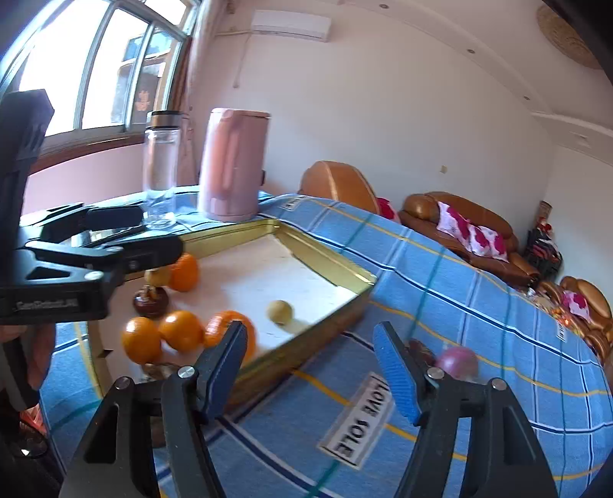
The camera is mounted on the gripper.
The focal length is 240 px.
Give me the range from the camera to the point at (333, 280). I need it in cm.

About 31.2 centimetres.

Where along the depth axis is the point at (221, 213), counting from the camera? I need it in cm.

About 43.4 centimetres.

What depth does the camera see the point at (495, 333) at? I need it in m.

About 0.263 metres.

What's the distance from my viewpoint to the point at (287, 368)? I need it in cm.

About 18.2 centimetres.

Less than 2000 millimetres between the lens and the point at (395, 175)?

No.

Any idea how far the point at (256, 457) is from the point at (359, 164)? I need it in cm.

About 258.9 centimetres.

